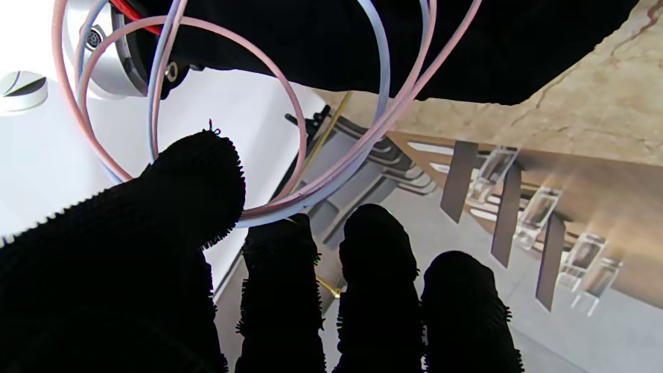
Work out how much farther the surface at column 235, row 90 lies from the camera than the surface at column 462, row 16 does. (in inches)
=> 49.5in.
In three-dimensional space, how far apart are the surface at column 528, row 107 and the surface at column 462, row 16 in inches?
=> 14.3in.
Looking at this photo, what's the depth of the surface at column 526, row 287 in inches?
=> 20.5in.
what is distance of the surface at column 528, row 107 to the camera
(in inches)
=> 18.4in.
